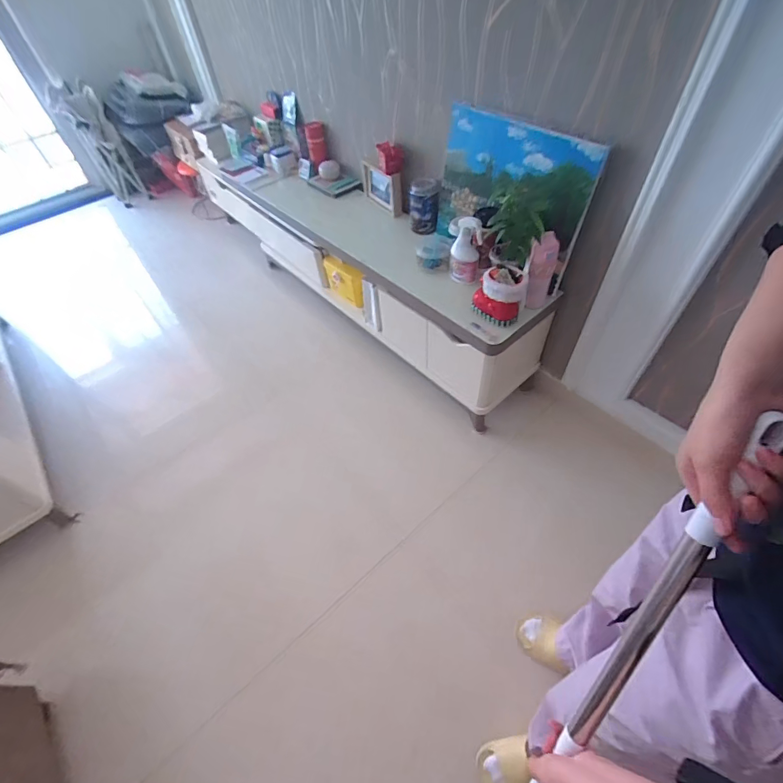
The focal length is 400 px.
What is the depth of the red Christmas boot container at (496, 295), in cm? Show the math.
Edge pixels: (514, 267), (490, 322)
Actual span ≈ 16.0 cm
Apparent span = √((514 − 490)² + (322 − 267)²) = 60 px
Depth = focal length × actual span / apparent span = 400 × 16.0 / 60 = 106.7 cm
